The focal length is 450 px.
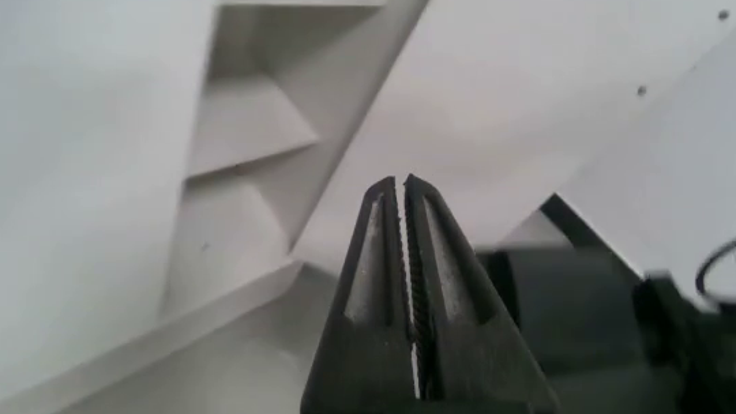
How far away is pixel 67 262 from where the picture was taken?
21.5cm

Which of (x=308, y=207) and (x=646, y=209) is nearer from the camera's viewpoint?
(x=308, y=207)

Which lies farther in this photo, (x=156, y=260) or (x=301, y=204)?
(x=301, y=204)

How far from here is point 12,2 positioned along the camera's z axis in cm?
13.5

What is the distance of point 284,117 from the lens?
15.43 inches

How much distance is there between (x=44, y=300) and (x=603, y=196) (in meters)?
1.37

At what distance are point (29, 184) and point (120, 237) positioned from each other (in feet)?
0.21

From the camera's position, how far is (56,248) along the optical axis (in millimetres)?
204

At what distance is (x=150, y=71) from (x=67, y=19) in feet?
0.12

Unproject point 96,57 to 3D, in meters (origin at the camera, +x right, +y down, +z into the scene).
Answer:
(-0.102, -0.056, 0.164)

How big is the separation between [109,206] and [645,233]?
1.35 meters

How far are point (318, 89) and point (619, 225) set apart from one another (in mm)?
1180

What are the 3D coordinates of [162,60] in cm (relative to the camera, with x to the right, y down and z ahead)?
(-8.7, -6.2, 18.6)

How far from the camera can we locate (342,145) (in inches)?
15.08

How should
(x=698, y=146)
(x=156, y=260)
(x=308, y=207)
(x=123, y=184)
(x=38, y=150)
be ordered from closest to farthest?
(x=38, y=150) → (x=123, y=184) → (x=156, y=260) → (x=308, y=207) → (x=698, y=146)

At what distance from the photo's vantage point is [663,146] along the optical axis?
3.823 ft

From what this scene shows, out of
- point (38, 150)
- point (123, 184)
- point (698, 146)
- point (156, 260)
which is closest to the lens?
point (38, 150)

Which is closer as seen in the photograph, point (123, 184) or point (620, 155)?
point (123, 184)

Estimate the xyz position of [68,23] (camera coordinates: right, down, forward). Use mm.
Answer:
(-103, -63, 151)

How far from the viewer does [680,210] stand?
45.49 inches

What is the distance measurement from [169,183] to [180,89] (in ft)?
0.18

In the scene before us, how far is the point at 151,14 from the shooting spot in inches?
6.73

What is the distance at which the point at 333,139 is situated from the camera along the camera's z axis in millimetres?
389
